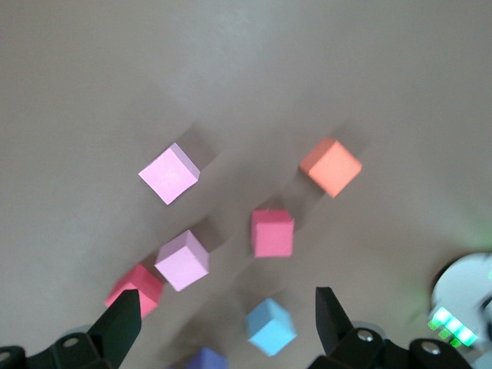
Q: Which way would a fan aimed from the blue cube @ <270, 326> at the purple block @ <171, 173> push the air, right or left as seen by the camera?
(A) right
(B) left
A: B
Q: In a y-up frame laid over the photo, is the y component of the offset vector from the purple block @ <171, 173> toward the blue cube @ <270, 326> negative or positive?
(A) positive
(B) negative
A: B
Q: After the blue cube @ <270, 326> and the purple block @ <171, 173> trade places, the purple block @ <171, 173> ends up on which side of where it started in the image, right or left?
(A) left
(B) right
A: B
